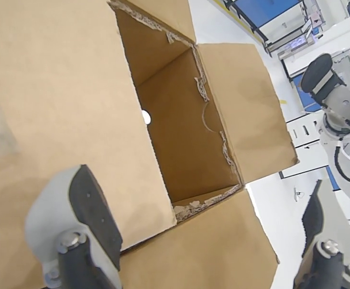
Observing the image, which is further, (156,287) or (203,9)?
(203,9)

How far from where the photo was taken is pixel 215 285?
193 millimetres

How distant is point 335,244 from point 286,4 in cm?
477.9

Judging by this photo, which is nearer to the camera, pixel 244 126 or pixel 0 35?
pixel 0 35

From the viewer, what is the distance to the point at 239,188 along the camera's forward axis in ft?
1.071

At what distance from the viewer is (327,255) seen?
0.222ft

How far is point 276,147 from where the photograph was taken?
379 millimetres

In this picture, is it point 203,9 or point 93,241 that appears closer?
point 93,241

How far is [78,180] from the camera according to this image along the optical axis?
0.341 ft

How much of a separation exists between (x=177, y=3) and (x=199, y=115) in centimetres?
15.9

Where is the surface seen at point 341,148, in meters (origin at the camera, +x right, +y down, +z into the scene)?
(0.302, 0.005, 0.382)

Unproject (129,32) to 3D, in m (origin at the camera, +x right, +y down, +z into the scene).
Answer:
(-0.055, -0.135, 0.298)

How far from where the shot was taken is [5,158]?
125mm

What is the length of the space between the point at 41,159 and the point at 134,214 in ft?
0.229

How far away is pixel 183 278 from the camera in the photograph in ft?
0.571

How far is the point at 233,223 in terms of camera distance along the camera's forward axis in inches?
10.26

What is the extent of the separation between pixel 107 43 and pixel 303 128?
2.937m

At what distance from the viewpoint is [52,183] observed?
3.97 inches

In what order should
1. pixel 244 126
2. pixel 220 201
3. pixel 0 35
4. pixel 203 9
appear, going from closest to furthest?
pixel 0 35 < pixel 220 201 < pixel 244 126 < pixel 203 9

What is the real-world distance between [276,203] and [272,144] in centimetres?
251.6

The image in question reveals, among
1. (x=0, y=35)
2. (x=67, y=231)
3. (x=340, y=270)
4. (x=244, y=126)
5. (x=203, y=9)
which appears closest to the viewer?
(x=340, y=270)

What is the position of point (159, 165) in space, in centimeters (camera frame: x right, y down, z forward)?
(-2.8, 3.8, 42.3)

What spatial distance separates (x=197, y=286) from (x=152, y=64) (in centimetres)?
32.3
